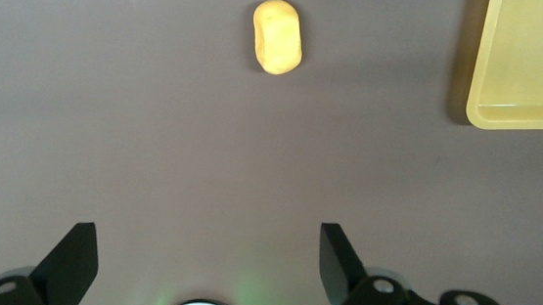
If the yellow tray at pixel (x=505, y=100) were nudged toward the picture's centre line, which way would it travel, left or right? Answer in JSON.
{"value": "left"}
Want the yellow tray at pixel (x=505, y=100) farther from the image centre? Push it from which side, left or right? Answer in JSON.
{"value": "left"}
